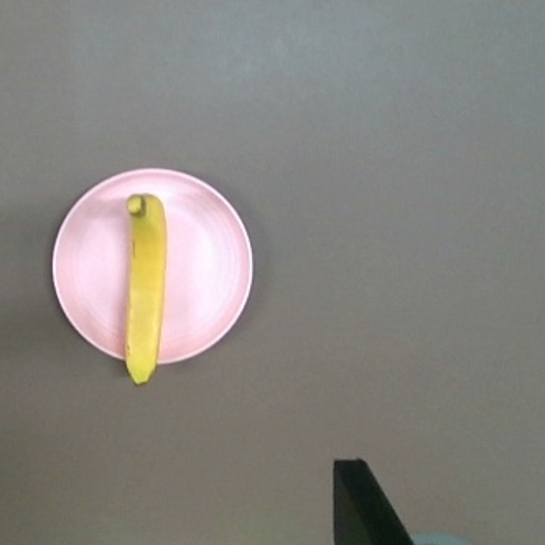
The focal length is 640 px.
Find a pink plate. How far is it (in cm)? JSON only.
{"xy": [208, 246], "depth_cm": 64.3}
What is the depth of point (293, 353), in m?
0.68
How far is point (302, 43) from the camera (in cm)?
61.7
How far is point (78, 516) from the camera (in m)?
0.70
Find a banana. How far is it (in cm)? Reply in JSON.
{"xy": [145, 206], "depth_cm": 57.9}
